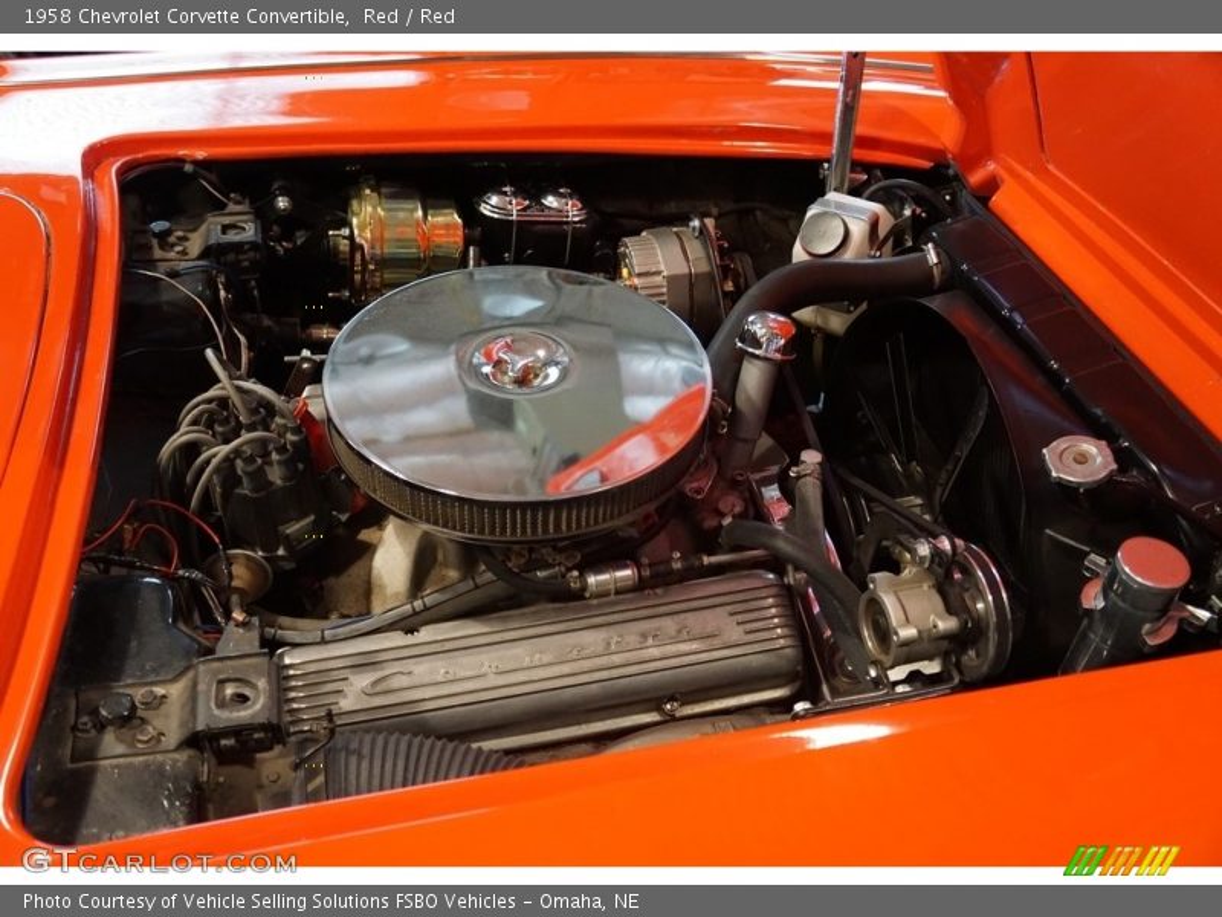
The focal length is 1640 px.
How far from the camera would you say the radiator hose at x=821, y=291 is? 165 cm
Pick the nearer of point x=500, y=219 and point x=216, y=576. point x=216, y=576
When you look at this picture and think about how far things are from the camera, which would you say is nearer, the air cleaner lid at x=515, y=401 or point x=130, y=353? the air cleaner lid at x=515, y=401
Estimate the camera's range to point x=1063, y=155. 176 cm
How far is the radiator hose at x=821, y=291 to point x=500, y=219? 41 cm
